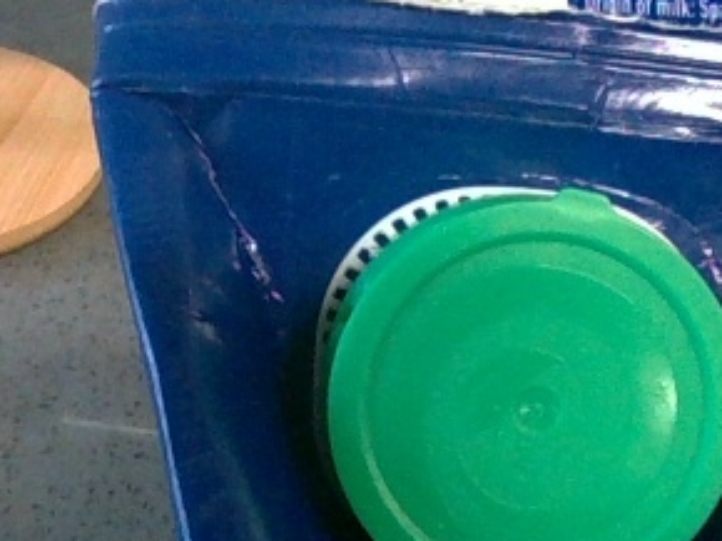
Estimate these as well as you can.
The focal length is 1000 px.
nearer the camera, pixel [93, 148] or pixel [285, 445]: pixel [285, 445]
pixel [329, 459] observed depth: 7.2 centimeters
shallower of pixel [155, 218] and pixel [56, 457]: pixel [155, 218]
pixel [58, 355] depth: 30.0 centimeters
pixel [698, 228] depth value: 7.7 centimeters
